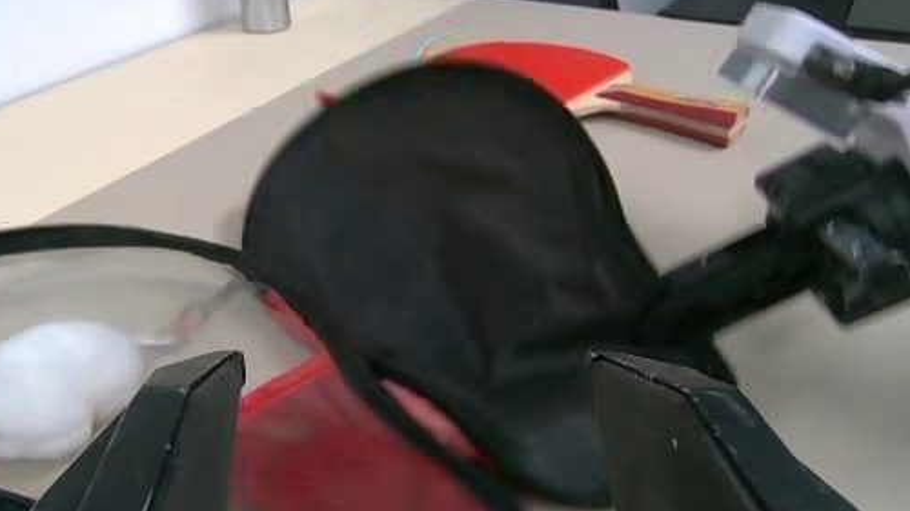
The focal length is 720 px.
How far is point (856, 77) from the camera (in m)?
0.234
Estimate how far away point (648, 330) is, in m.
0.301
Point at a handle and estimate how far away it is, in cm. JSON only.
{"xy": [712, 120], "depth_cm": 48.6}
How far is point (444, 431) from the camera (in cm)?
26.7
